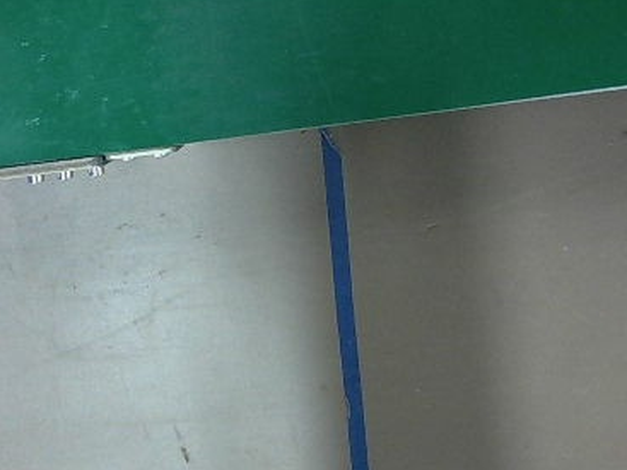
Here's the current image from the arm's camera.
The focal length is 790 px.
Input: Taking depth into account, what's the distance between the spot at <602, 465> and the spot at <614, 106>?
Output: 8.4 inches
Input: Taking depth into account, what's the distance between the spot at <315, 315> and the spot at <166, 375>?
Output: 3.7 inches
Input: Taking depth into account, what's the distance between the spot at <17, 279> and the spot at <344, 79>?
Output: 8.6 inches
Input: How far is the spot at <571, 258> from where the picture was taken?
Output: 17.9 inches
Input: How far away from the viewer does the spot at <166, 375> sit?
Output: 17.9 inches
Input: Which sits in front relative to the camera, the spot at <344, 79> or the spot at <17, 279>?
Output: The spot at <344, 79>
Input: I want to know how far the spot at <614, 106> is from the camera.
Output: 17.2 inches
